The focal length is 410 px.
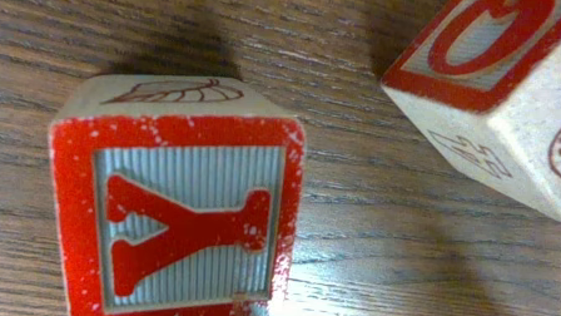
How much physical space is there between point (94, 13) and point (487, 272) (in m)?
0.114

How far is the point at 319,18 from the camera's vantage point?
3.08 inches

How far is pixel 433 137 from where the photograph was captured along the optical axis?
8.7 centimetres

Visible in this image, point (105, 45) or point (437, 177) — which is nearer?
point (105, 45)

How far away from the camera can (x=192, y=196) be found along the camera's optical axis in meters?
0.049

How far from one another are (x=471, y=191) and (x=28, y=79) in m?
0.099

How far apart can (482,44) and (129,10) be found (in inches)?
2.27

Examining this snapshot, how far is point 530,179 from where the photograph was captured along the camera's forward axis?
0.067 metres

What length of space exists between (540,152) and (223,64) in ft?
0.172

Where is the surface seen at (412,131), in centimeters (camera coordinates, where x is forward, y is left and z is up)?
(9.3, -2.8, 0.6)

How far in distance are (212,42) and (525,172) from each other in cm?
5.5

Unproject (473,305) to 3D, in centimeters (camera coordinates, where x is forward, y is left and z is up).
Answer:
(11.8, -5.4, -4.2)

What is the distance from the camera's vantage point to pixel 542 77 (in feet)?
0.194

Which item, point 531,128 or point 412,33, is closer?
point 531,128

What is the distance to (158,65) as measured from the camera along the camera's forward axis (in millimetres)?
72

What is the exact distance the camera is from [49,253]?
75 millimetres

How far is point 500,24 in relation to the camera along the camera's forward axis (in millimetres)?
69

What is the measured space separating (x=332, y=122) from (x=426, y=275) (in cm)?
5.2

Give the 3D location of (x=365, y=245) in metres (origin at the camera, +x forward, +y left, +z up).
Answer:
(0.099, -0.020, -0.021)

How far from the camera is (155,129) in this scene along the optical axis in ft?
0.147

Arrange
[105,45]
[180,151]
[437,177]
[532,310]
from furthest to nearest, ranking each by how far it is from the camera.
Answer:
[532,310] → [437,177] → [105,45] → [180,151]

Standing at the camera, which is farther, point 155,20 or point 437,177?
point 437,177

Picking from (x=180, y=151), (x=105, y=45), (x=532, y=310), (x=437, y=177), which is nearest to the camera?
(x=180, y=151)
